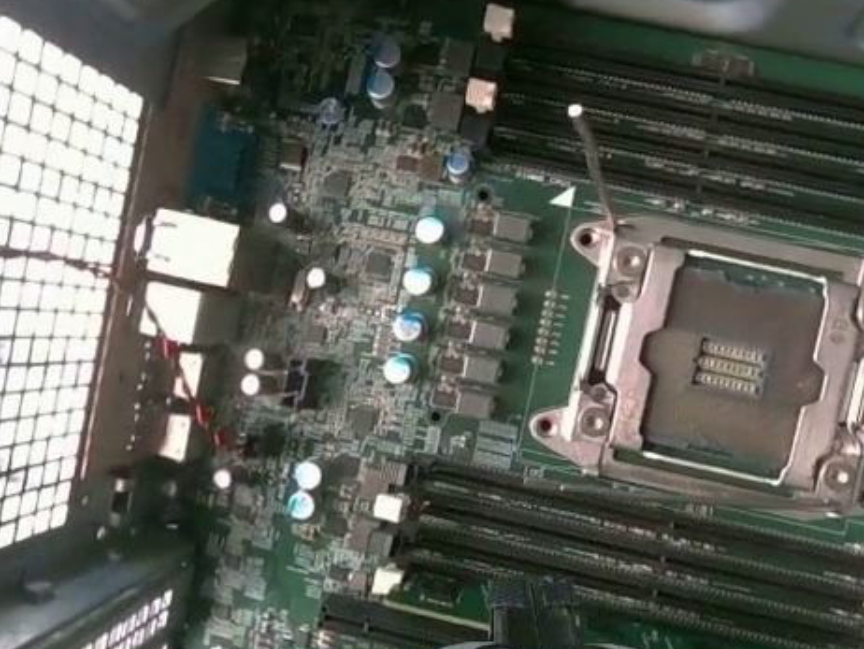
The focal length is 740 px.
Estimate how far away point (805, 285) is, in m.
0.207
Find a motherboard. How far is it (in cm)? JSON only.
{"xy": [694, 328], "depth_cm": 20.9}
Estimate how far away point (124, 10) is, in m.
0.156
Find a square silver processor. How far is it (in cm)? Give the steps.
Position in the image: (737, 350)
Edge pixels: (706, 501), (755, 236)
Apparent size = sqrt((755 - 706)^2 + (501 - 236)^2) = 269 px
True size: about 7.7 cm
Distance = focal length * true size / apparent size = 740 * 7.7 / 269 = 21.2 cm
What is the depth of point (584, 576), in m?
0.213
